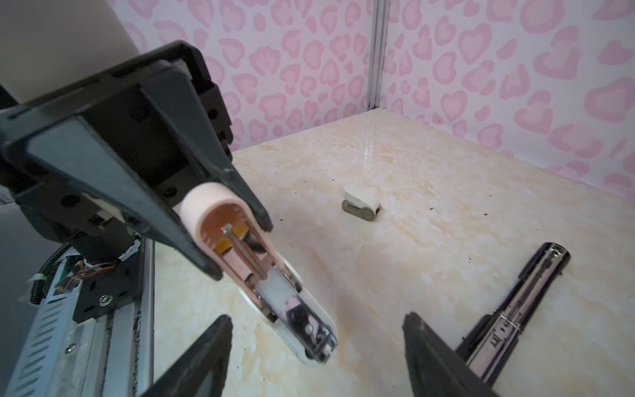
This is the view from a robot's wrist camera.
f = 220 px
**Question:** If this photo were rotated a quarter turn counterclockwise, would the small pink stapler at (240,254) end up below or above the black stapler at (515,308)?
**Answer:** Below.

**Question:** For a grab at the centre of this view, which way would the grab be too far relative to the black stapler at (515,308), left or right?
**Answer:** Left.

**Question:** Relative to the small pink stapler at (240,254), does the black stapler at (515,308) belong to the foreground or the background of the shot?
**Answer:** The background.

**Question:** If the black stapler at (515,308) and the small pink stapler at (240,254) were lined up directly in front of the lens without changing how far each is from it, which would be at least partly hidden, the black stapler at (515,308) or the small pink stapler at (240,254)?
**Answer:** The black stapler.

